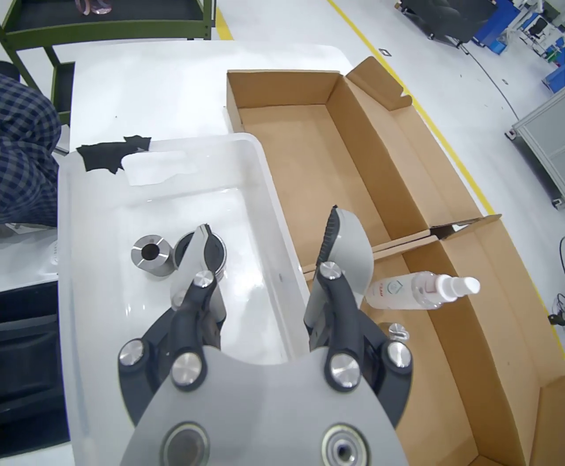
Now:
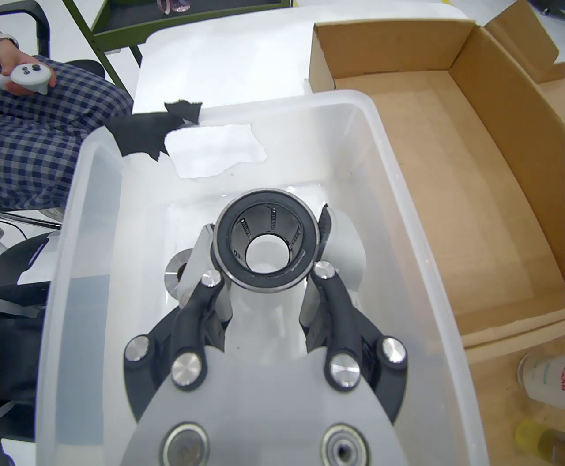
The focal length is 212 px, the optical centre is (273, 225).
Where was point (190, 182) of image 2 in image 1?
[138, 188]
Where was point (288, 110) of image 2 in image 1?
[209, 143]
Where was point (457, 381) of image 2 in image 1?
[295, 274]
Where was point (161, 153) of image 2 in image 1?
[119, 169]
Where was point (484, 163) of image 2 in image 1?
[343, 169]
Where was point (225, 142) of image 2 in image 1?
[167, 161]
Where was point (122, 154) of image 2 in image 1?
[87, 170]
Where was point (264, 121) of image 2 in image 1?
[194, 149]
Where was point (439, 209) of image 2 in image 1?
[314, 200]
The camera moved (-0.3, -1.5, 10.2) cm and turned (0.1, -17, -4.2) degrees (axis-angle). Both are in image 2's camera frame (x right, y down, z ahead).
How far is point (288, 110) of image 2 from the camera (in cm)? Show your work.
Same point in image 1: (209, 143)
Lens distortion: small
Corrected for the turn = (209, 143) rotated by (-0.1, 17, 4.2) degrees = (280, 145)
Parallax in y = 145 − 110 = 35 px
Pixels from centre = 145 − 225 = -80 px
Depth = (focal length × move down − pixels from centre × move ahead) ÷ parallax = (212 × (-1.5) − (-80) × 10.2) ÷ 35 = (-318 − (-816)) ÷ 35 = 498 ÷ 35 = 14.2 cm
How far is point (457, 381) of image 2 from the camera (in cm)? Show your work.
Same point in image 1: (295, 274)
Lens distortion: too large to triangulate
Estimated depth ≈ 7.9 cm
